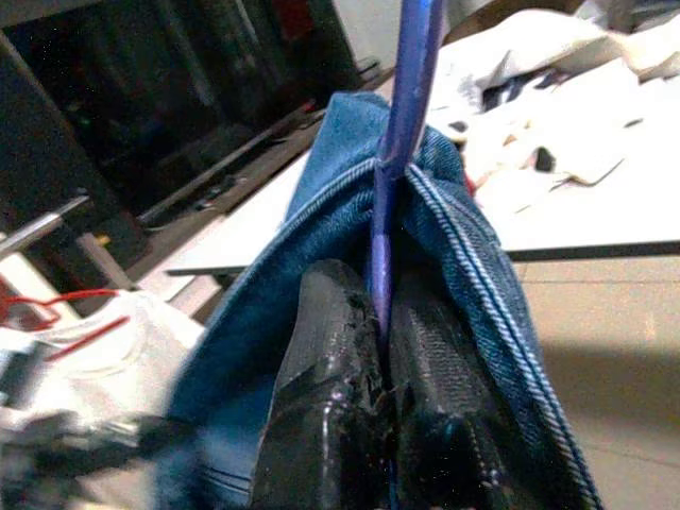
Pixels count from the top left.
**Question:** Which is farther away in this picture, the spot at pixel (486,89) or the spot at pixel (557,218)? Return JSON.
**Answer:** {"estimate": "spot at pixel (486,89)"}

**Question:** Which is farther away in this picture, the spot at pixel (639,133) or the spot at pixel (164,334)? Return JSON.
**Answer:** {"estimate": "spot at pixel (164,334)"}

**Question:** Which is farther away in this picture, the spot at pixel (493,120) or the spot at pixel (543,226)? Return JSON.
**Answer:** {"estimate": "spot at pixel (493,120)"}

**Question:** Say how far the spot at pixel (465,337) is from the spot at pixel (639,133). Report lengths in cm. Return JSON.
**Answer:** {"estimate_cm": 52.9}

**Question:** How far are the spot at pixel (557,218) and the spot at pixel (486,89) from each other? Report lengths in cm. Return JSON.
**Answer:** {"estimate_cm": 21.1}

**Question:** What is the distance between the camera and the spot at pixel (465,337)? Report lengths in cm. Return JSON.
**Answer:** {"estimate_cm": 6.6}

